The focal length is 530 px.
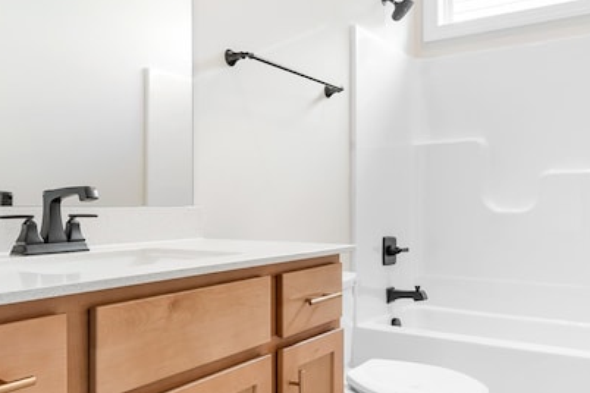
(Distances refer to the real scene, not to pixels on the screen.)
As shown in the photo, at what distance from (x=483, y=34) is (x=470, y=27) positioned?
0.29 feet

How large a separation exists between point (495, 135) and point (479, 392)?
5.84 feet

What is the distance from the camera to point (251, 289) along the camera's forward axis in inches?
42.6

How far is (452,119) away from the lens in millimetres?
3159

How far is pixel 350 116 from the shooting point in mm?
2556

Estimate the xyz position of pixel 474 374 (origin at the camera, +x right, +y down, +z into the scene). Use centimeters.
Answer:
(76, 76, 223)

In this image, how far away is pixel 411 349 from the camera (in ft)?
7.89

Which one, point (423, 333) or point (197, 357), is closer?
point (197, 357)

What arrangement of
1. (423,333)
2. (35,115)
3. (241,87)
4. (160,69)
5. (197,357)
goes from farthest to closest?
(423,333) → (241,87) → (160,69) → (35,115) → (197,357)

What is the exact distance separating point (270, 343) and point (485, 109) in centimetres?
238

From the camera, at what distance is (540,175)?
9.40 ft

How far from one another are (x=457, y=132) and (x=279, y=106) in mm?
1475

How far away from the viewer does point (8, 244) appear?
1.24 metres

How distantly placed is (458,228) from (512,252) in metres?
0.33

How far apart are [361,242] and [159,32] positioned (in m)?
1.42

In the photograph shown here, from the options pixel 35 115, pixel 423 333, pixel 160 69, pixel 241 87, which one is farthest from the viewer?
pixel 423 333

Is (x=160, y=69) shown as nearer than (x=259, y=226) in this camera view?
Yes

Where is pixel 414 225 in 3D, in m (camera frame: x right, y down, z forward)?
(0.72, 0.17, 3.17)

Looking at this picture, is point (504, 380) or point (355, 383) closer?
point (355, 383)

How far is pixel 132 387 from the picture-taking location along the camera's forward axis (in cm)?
83

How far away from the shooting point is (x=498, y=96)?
3.01m

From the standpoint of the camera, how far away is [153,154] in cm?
158

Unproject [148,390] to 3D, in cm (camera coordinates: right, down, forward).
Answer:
(-24, 32, 87)
